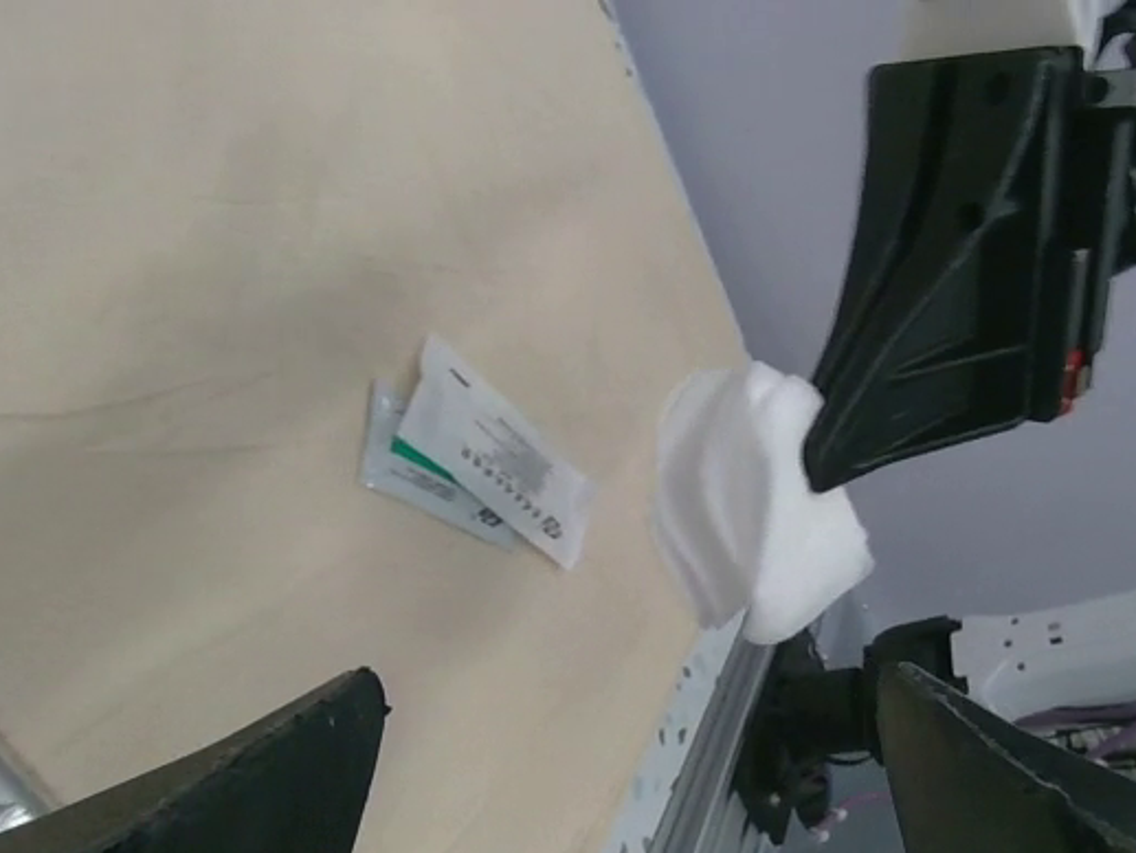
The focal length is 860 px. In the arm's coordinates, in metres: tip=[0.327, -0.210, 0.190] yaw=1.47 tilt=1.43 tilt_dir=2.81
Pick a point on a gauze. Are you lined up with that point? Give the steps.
Gauze: pixel (756, 502)
Going straight down, the gripper lands at: (89, 774)
Error right in the image ≈ 0.049 m
Error up in the image ≈ 0.056 m
Image right, in the arm's axes = (cos(yaw), sin(yaw)) = (cos(1.47), sin(1.47)) = (0.101, 0.995)
Image up, in the arm's axes = (-sin(yaw), cos(yaw)) = (-0.995, 0.101)
Move = error right × image right + error up × image up = 0.049 × (0.101, 0.995) + 0.056 × (-0.995, 0.101) = (-0.051, 0.054) m
Target = tip + move = (0.327, -0.210) + (-0.051, 0.054) = (0.276, -0.156) m
Length of the move = √((-0.051)² + 0.054²) = 0.074 m
Lined up (within 0.02 m)? 0.074 ≥ 0.02, so no
